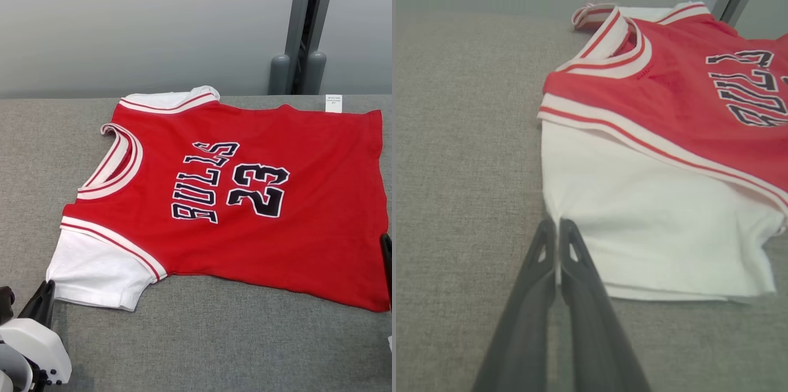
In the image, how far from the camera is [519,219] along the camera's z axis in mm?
133

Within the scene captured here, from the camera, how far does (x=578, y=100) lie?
0.173 m

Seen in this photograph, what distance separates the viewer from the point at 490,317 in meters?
0.107

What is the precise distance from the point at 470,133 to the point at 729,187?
6.16 inches

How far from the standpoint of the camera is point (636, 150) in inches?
6.68

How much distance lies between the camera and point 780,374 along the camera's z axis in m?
0.120

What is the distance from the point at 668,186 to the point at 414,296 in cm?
13.5

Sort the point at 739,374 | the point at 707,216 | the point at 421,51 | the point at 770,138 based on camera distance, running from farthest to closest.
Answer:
the point at 421,51
the point at 770,138
the point at 707,216
the point at 739,374

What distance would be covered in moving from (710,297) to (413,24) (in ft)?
1.131

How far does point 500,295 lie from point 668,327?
0.076 metres

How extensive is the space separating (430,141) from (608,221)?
0.383 ft

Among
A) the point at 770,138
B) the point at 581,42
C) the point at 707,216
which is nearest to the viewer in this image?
the point at 707,216

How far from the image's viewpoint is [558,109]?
16.9 cm

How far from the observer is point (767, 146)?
0.185m

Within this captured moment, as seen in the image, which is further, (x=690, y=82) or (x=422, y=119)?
(x=690, y=82)

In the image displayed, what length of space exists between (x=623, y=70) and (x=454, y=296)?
191mm

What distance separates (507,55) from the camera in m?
0.227

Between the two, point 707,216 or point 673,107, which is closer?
point 707,216

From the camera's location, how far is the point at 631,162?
163 millimetres

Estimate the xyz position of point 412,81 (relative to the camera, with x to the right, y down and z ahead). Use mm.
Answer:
(-133, -85, 186)

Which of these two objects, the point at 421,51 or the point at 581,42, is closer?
the point at 421,51

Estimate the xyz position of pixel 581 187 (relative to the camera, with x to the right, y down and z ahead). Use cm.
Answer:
(-0.6, -0.4, 14.3)

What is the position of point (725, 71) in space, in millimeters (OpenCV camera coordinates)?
(120, -112, 257)
